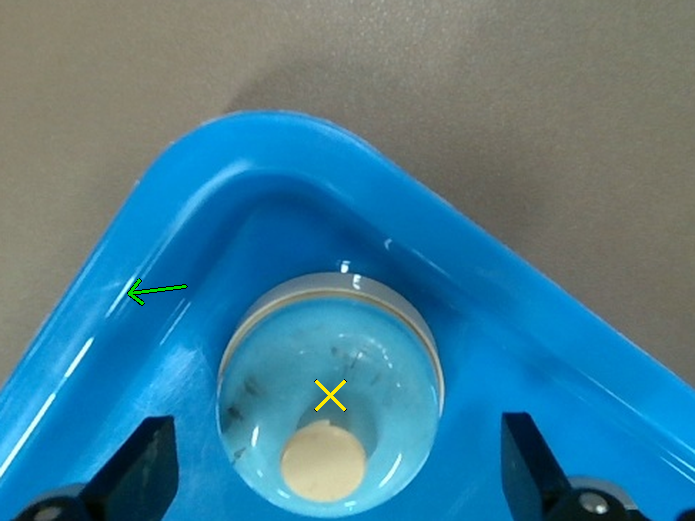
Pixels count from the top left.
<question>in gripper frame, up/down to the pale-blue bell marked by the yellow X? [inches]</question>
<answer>0.9 inches up</answer>
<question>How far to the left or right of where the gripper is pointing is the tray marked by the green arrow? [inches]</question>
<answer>1.8 inches left</answer>
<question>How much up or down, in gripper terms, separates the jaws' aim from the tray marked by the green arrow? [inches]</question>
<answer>1.9 inches up</answer>
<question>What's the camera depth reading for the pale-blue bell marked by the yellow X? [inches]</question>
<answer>5.1 inches</answer>
